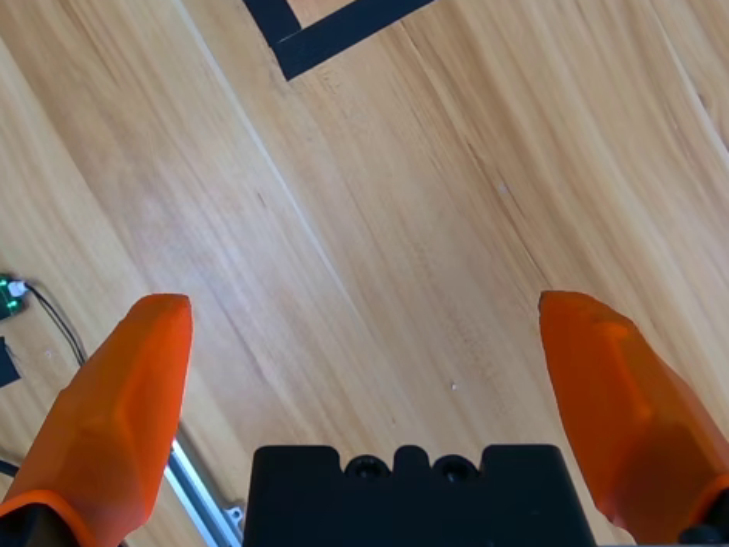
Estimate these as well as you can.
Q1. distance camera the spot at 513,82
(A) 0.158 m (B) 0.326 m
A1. (B)

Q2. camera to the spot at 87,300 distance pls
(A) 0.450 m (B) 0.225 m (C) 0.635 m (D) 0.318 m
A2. (D)

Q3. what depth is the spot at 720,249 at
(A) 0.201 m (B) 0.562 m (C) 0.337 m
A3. (C)

